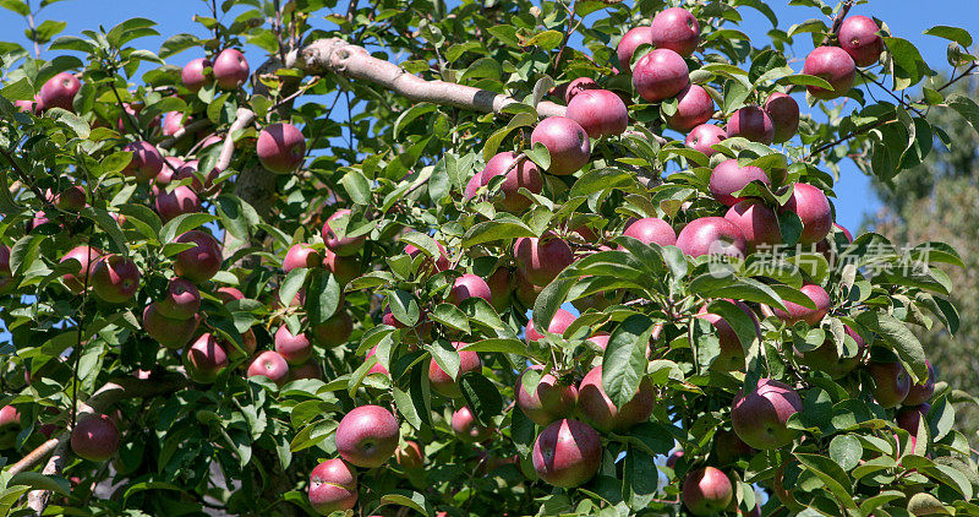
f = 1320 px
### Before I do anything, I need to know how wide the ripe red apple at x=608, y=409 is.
3.0 in

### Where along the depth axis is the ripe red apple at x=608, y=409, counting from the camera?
51.8 in

